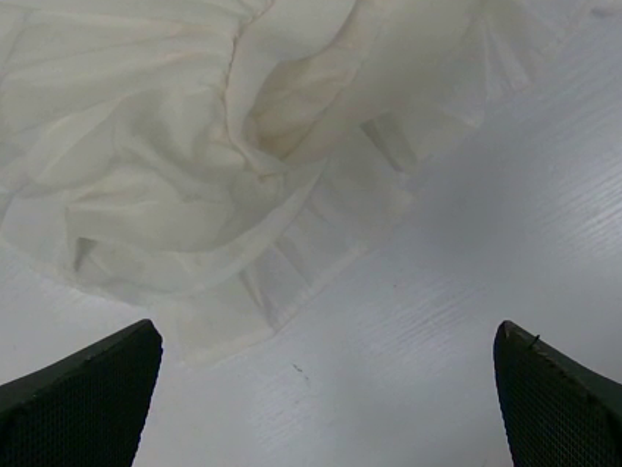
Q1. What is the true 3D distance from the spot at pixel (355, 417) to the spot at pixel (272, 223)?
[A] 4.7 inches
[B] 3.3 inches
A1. [A] 4.7 inches

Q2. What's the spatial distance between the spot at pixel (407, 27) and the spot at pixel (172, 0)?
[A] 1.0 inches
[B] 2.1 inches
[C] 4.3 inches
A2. [C] 4.3 inches

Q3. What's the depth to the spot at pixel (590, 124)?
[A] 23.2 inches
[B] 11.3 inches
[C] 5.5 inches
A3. [B] 11.3 inches

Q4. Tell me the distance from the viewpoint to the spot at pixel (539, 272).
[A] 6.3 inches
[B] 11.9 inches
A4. [B] 11.9 inches

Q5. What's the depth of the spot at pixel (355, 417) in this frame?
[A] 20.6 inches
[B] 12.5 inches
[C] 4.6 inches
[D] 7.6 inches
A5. [B] 12.5 inches

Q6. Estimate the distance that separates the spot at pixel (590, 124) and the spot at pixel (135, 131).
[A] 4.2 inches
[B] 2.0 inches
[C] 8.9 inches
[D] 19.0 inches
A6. [C] 8.9 inches

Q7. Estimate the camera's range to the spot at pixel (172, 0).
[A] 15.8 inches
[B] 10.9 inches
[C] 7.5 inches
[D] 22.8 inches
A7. [B] 10.9 inches

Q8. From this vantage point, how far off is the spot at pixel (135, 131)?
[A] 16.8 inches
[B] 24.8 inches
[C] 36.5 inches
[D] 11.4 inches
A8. [D] 11.4 inches

